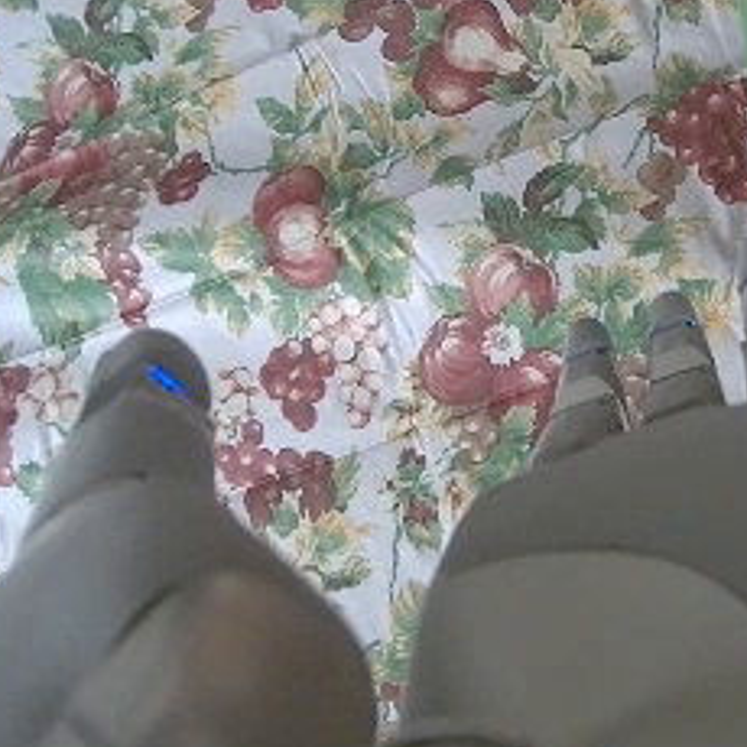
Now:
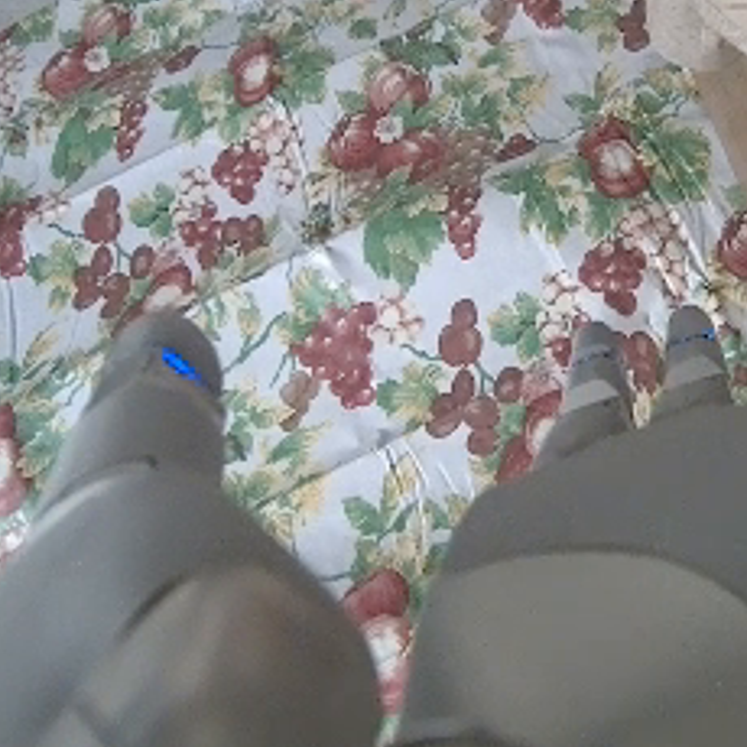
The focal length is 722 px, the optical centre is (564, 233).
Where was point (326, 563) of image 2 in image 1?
[241, 156]
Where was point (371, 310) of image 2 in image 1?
out of view
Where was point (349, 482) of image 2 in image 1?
[260, 81]
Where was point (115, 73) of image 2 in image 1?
out of view
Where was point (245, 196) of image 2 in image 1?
out of view
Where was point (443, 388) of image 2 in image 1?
out of view
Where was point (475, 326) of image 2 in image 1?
out of view
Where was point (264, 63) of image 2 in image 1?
out of view
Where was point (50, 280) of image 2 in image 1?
out of view
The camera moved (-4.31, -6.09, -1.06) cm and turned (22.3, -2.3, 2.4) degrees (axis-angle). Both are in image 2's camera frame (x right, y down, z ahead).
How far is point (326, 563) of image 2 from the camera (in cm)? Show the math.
In image 1: (241, 156)
Lens distortion: small, but non-square pixels can throw off triangulation
Depth ≈ 56.7 cm
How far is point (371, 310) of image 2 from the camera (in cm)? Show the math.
In image 1: out of view, so can't triangulate
Depth ≈ 66.8 cm
